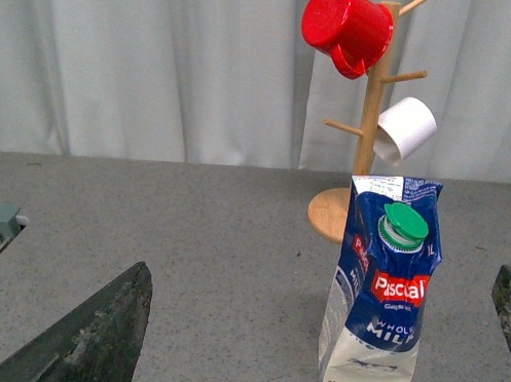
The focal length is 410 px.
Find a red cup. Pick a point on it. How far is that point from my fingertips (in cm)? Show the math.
Where the fingertips would meet: at (322, 278), depth ~ 10.2 cm
Red cup: at (347, 27), depth ~ 39.1 cm
Ahead = object depth - fingertip depth = 39.1 - 10.2 = 28.9 cm
Right of the fingertips ~ 5.3 cm
Down from the fingertips ~ -18.7 cm
Distance = sqrt(ahead**2 + right**2 + down**2) = sqrt(28.9**2 + 5.3**2 + (-18.7)**2) = 34.8 cm
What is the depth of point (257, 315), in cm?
43.9
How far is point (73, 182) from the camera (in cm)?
64.3
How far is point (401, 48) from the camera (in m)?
0.59
